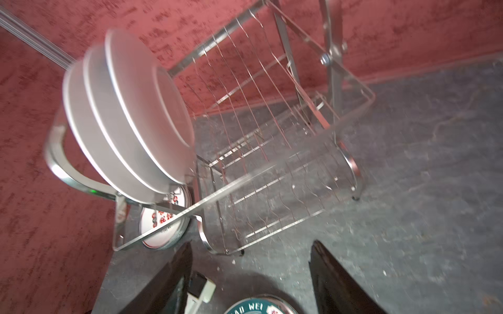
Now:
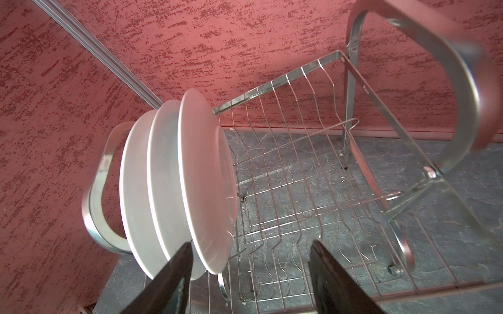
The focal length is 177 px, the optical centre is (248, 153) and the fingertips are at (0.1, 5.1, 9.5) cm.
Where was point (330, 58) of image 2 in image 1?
[258, 5]
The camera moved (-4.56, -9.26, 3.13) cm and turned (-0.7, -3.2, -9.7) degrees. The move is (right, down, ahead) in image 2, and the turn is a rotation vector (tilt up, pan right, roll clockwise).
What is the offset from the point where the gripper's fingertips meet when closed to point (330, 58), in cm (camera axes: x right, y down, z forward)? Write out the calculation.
Same point in image 1: (258, 5)
Lens distortion: small, but non-square pixels can throw off triangulation
Depth: about 24.5 cm
Right of the camera: about 11.4 cm
Down from the camera: about -12.4 cm
From the fingertips = (right, down, depth) - fingertips = (11.4, -12.4, 24.5) - (0.1, 5.1, 9.5) = (11.3, -17.5, 15.0) cm
Between the fingers? no
